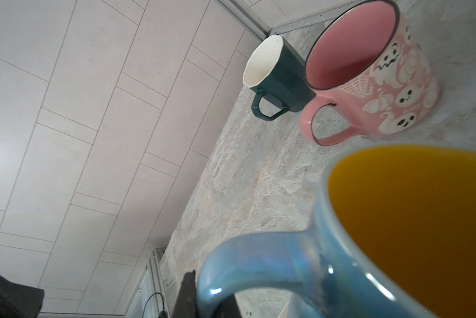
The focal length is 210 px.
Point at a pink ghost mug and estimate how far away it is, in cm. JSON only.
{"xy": [368, 71], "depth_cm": 18.4}
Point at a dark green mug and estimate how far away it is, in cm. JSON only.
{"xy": [275, 69], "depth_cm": 30.9}
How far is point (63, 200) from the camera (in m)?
0.586
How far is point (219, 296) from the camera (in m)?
0.066
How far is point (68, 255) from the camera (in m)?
0.642
